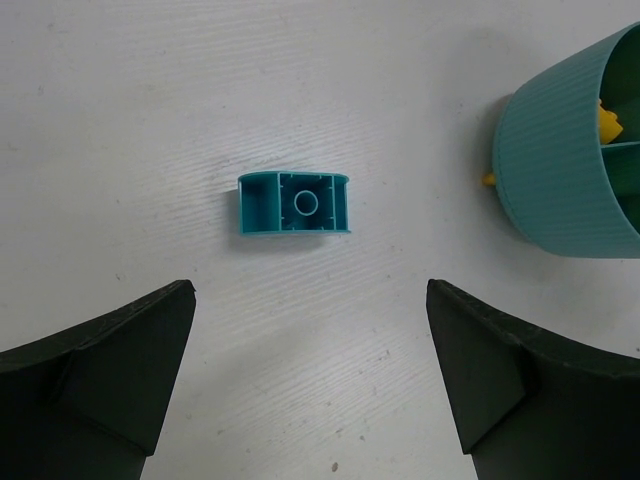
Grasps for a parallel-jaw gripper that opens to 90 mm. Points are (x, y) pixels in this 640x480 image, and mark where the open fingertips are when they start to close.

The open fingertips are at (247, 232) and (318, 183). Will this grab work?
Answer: No

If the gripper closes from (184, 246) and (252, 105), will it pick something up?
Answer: No

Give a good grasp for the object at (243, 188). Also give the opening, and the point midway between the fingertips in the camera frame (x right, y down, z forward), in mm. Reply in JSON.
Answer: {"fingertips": [[287, 164], [290, 256]], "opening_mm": 54, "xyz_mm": [-20, -21, 228]}

